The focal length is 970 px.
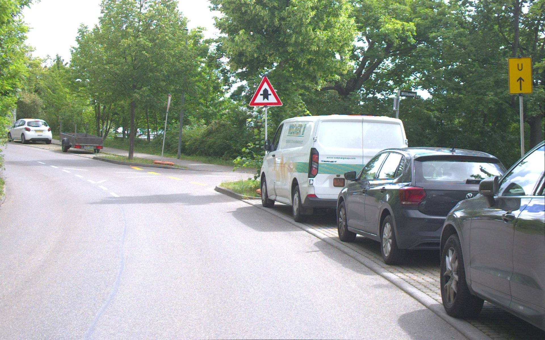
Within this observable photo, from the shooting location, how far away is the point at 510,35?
48.7m

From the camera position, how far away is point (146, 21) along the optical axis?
4262cm

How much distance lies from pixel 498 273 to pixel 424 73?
36398 millimetres

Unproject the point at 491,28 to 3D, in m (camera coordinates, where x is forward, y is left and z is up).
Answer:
(43.01, -9.75, 6.06)

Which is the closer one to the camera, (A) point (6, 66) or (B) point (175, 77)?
(A) point (6, 66)

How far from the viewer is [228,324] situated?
27.7ft

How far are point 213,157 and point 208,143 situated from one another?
236 cm

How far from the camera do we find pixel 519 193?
731 centimetres

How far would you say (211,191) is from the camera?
88.1ft

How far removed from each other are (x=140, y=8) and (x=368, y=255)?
102 feet

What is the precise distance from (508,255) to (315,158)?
10076 millimetres

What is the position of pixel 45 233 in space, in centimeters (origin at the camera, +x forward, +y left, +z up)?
(1622, 375, -112)

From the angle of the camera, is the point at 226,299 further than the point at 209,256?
No

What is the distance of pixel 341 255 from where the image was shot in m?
13.2

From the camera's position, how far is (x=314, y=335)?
26.1ft

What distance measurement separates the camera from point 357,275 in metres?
11.4

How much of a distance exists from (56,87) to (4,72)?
1981 inches

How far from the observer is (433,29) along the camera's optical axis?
4154 centimetres

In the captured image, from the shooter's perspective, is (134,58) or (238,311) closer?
(238,311)

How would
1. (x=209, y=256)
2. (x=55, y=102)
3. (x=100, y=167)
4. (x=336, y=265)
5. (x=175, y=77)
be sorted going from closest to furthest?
1. (x=336, y=265)
2. (x=209, y=256)
3. (x=100, y=167)
4. (x=175, y=77)
5. (x=55, y=102)

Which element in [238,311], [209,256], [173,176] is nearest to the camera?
[238,311]

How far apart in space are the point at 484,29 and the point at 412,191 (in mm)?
36468

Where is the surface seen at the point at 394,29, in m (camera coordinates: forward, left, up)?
(38.73, -4.94, 5.44)
